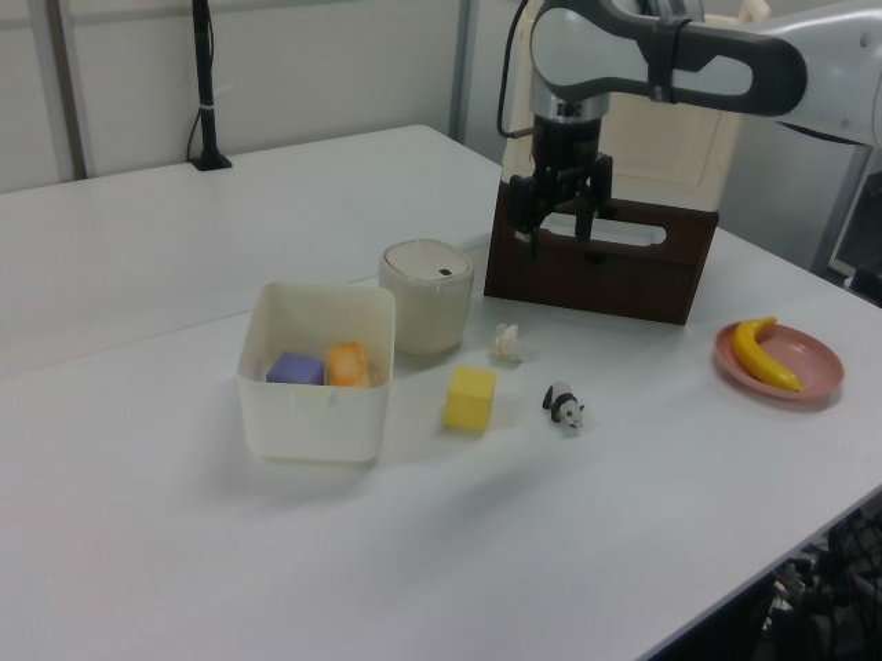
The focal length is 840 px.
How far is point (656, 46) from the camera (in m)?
0.692
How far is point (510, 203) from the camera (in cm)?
95.8
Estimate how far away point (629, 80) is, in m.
0.721
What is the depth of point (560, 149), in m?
0.923
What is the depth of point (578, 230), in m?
1.050
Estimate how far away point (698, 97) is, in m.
0.687
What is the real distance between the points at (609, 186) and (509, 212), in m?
0.143
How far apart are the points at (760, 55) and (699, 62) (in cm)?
4.8
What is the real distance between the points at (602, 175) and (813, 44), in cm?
38.5
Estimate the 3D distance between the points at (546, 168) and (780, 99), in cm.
32.8
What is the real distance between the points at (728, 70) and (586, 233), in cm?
39.1
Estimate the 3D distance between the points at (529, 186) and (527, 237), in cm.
6.9
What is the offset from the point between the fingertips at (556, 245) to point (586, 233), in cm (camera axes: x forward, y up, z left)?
1.4, 1.7, -3.9
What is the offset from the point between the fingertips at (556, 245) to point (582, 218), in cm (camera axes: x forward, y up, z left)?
1.1, 3.5, -3.4
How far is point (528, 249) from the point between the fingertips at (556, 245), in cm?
5.4
